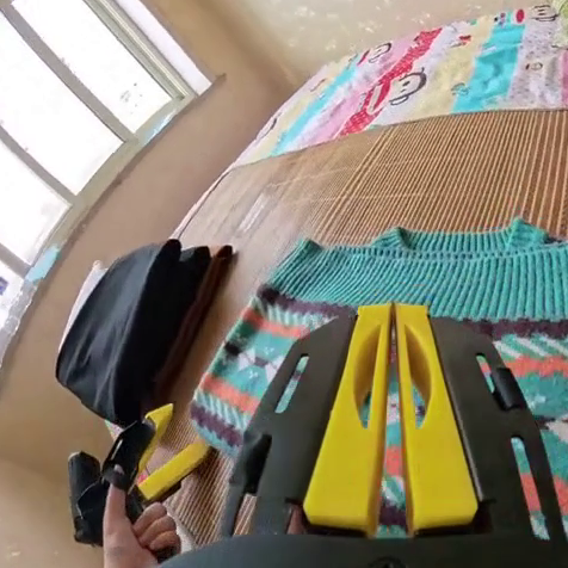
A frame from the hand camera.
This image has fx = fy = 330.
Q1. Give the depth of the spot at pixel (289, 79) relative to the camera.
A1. about 1910 millimeters

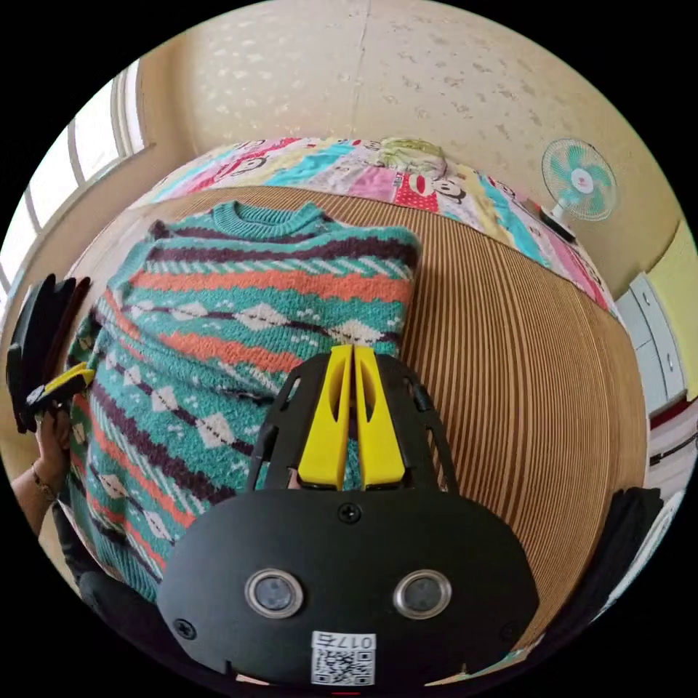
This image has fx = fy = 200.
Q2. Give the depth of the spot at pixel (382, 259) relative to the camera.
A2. about 207 millimeters

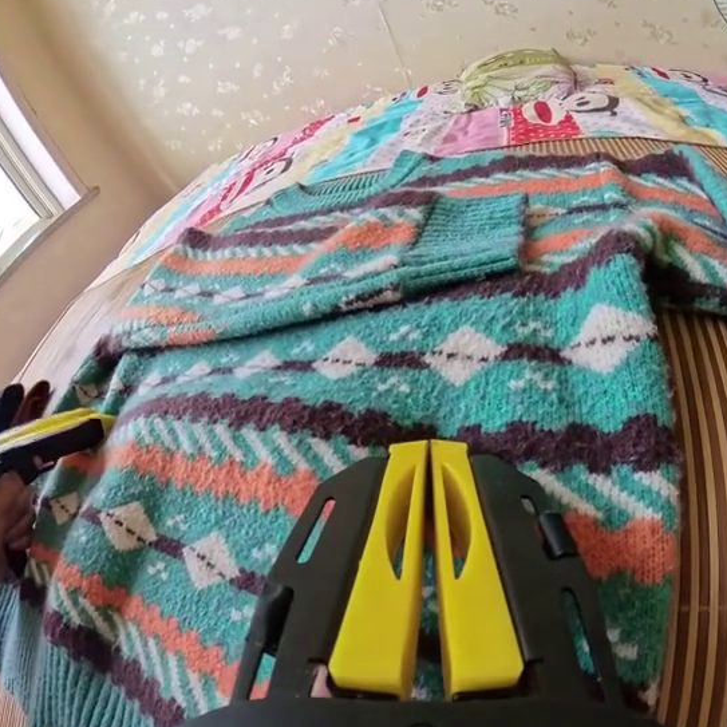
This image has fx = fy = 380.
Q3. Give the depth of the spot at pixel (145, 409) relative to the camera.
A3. about 320 millimeters

